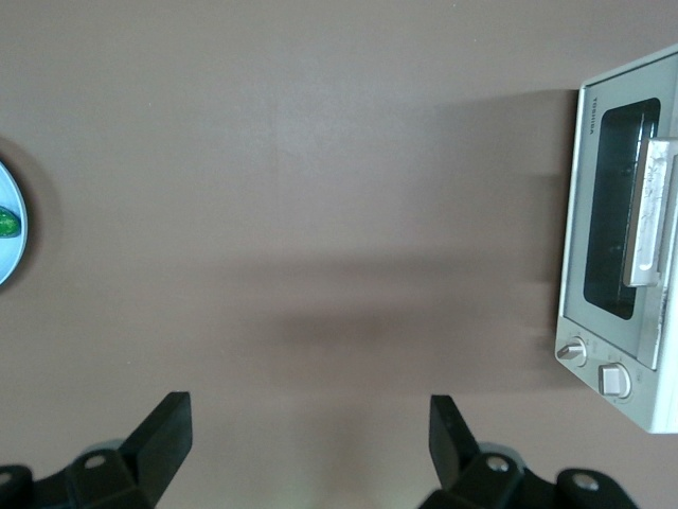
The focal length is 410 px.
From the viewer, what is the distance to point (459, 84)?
0.521 metres

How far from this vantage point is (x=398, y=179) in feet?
1.771

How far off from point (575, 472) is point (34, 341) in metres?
0.676

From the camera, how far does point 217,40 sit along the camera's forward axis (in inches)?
19.79

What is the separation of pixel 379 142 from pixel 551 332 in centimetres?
36.5

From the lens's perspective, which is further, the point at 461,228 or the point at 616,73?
the point at 461,228

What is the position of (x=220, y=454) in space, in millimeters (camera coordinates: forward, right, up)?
(602, -182, -295)

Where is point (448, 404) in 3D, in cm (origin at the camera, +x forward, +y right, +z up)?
(12.8, 3.3, -4.7)

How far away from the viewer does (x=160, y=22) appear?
1.630 feet

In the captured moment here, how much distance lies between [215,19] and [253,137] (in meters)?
0.147

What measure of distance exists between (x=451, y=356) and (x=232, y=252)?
1.121ft

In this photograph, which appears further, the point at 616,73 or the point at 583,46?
the point at 583,46

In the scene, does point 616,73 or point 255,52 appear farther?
point 255,52

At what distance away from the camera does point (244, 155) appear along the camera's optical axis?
52.8 centimetres

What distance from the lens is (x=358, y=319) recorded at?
0.572m

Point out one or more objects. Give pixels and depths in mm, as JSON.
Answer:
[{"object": "door", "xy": [609, 249], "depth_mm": 468}]

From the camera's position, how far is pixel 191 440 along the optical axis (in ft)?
0.474

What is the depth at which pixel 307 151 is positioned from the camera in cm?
52.9
